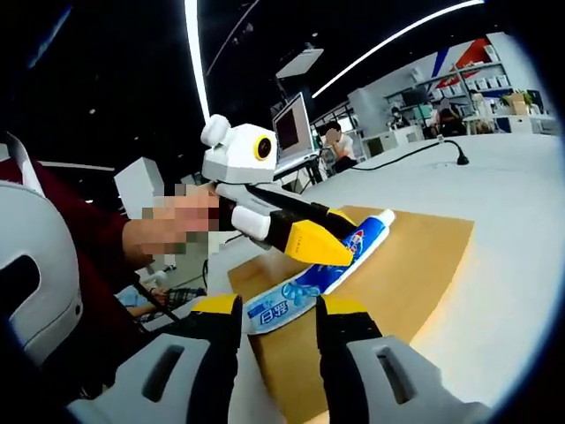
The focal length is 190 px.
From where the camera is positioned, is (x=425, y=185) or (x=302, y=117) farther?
(x=302, y=117)

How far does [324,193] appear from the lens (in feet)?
1.808

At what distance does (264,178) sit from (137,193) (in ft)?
14.664

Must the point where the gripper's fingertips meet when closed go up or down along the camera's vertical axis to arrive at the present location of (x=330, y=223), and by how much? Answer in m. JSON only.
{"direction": "up", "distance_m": 0.044}

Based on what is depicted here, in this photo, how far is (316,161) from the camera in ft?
2.440

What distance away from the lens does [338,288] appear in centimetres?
13.7

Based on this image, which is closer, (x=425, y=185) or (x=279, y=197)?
(x=279, y=197)

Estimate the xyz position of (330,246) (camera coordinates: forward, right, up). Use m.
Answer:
(0.132, 0.037, -0.025)

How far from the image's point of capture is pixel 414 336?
0.216 ft

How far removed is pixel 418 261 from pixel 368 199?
268 millimetres

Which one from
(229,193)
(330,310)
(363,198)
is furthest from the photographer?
(363,198)

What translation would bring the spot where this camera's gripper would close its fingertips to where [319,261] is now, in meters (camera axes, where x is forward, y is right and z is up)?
(0.006, 0.018, 0.020)

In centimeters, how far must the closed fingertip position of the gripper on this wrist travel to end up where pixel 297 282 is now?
1.6

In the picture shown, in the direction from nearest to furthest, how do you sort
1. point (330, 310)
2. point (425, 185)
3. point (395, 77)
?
point (330, 310)
point (425, 185)
point (395, 77)

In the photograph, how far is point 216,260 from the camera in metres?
0.382

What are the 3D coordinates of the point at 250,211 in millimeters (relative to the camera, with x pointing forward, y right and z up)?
(150, -24, 1)

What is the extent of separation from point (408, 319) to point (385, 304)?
2.2 cm

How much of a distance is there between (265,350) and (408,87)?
5800mm

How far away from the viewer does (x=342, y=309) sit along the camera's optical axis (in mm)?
85

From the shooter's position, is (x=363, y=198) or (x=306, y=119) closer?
(x=363, y=198)

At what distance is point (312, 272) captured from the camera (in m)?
0.144

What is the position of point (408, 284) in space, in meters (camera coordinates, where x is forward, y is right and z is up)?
(0.103, 0.091, -0.051)

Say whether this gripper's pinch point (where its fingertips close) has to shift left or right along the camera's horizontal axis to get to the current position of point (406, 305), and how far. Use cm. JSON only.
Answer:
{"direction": "right", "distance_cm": 7.0}

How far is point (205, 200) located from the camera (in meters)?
0.187

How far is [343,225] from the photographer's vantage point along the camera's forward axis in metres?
0.181

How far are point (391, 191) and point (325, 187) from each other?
0.292 m

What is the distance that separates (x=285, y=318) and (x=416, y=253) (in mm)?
120
